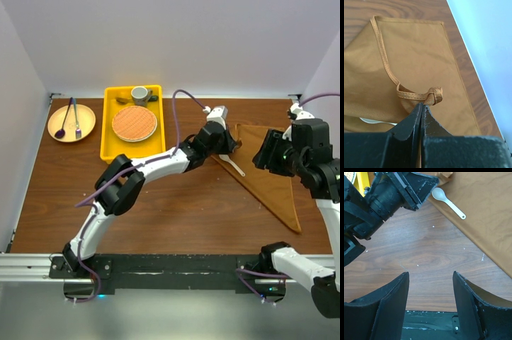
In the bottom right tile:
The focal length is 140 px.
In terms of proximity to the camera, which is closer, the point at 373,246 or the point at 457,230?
the point at 457,230

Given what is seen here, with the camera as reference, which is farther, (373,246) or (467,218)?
(373,246)

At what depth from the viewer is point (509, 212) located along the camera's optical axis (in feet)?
1.253

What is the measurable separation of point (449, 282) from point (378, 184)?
1.089ft

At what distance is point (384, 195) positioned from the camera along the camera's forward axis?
0.244m

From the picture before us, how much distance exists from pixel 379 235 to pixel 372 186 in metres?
0.284

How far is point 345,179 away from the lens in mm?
173

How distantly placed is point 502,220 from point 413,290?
1.183ft

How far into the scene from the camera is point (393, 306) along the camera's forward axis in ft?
0.295

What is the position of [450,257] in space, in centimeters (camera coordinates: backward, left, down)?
(-44.0, -7.3, 0.4)

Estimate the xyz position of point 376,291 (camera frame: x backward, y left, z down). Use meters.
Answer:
(-0.092, 0.034, 0.024)

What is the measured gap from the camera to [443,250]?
44.6 centimetres

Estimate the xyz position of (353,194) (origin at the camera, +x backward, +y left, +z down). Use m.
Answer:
(-0.181, 0.097, -0.080)

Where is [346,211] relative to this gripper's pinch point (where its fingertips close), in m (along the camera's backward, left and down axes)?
(-0.036, 0.111, -0.079)

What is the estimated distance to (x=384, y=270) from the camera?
0.518 meters

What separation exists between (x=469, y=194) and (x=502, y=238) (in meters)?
0.162

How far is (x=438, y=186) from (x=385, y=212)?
25.6 cm

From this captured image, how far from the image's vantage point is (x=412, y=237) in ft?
1.557

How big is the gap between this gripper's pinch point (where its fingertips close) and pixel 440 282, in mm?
317

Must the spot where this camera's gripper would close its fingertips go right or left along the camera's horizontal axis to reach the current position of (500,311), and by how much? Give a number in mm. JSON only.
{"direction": "right", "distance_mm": 22}

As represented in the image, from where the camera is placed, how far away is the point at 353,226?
229mm

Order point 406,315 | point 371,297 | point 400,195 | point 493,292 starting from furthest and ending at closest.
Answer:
point 406,315
point 493,292
point 400,195
point 371,297

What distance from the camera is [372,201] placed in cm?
24.0

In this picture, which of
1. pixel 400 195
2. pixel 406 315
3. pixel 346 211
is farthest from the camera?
pixel 406 315

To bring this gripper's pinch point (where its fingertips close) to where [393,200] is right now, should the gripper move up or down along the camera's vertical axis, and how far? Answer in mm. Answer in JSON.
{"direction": "up", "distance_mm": 120}

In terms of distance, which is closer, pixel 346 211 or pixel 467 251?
pixel 346 211

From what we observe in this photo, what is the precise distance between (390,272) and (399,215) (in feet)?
0.675
